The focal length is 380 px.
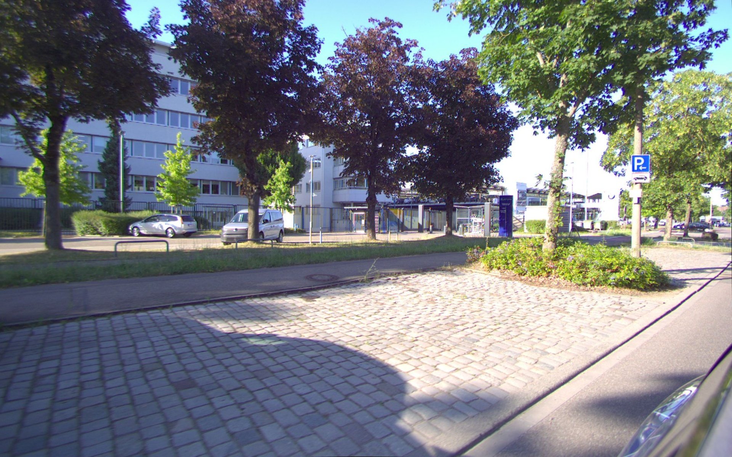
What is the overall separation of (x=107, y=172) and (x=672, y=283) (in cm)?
4134

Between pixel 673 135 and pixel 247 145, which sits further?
pixel 673 135

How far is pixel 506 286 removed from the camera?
8149 mm

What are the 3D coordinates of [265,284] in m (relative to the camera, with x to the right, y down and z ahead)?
(-1.88, 1.15, 7.46)

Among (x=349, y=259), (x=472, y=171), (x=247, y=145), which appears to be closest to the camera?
(x=349, y=259)

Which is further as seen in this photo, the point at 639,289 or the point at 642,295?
the point at 639,289

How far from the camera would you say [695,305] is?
6.94m

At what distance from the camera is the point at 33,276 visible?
703 centimetres

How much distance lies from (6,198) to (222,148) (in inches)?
1303

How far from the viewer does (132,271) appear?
815cm

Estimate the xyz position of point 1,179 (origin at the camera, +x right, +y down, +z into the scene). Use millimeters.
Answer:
(-33111, -3947, 34834)

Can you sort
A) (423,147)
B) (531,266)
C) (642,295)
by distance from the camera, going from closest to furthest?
(642,295)
(531,266)
(423,147)

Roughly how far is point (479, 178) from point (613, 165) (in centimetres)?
1040

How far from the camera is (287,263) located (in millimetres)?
10285

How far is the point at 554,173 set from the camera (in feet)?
31.9

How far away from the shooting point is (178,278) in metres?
7.85

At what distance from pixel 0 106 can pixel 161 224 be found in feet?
45.3

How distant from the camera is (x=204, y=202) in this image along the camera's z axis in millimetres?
44905

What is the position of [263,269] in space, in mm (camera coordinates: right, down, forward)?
(-2425, 1074, 9370)

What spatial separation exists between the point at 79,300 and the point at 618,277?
10.1 metres

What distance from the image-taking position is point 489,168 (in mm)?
21520

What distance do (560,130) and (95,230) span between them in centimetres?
2737

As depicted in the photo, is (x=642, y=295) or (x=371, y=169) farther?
(x=371, y=169)
